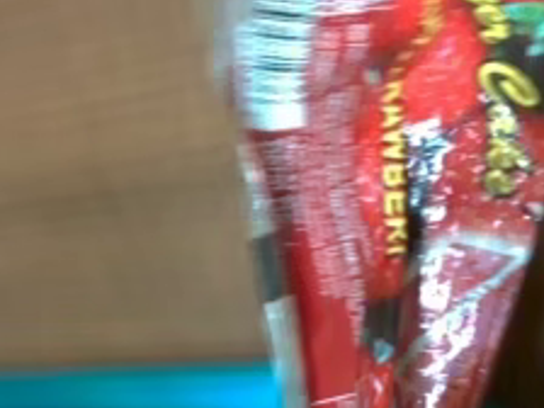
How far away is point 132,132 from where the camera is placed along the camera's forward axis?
18.8 centimetres

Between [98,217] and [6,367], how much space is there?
0.046m

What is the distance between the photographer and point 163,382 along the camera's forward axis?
6.50 inches

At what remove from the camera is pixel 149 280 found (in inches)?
7.25

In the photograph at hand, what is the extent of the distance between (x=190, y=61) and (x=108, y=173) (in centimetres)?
3.3

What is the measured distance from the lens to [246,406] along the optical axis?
6.21 inches

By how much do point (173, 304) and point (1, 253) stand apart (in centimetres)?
5.1

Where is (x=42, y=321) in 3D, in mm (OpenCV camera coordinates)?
(-55, 29, 197)

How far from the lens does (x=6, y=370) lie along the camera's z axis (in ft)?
0.660

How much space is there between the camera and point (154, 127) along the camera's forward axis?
0.185 m

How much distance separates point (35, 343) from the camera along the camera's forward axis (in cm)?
19.8

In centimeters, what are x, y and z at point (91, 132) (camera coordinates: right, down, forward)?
(-4.2, -1.6, 19.3)

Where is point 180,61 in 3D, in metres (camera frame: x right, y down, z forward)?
(-0.020, -0.031, 0.183)

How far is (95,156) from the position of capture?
0.192 metres

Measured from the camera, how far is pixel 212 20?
18.0 cm

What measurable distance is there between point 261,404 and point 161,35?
8.6 cm

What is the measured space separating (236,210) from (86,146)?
0.140 ft
